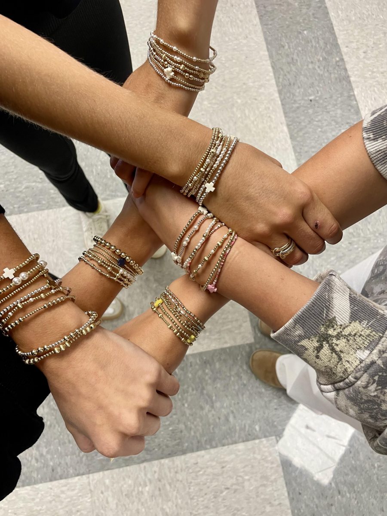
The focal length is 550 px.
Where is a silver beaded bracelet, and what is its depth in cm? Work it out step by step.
Pixel: (179, 65)
Endpoints: (148, 49), (208, 80)
Span in pixels = sqrt((208 - 148)**2 + (80 - 49)**2) = 68 px
Physical span ~ 5.8 cm
Distance = focal length * physical span / span in pixels = 550 * 5.8 / 68 = 46.9 cm
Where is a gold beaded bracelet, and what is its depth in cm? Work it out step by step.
Pixel: (62, 342)
Endpoints: (23, 361), (100, 320)
Span in pixels = sqrt((100 - 23)**2 + (361 - 320)**2) = 87 px
Physical span ~ 6.8 cm
Distance = focal length * physical span / span in pixels = 550 * 6.8 / 87 = 43.0 cm
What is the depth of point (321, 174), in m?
0.466
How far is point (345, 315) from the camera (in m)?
0.412
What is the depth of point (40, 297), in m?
0.431
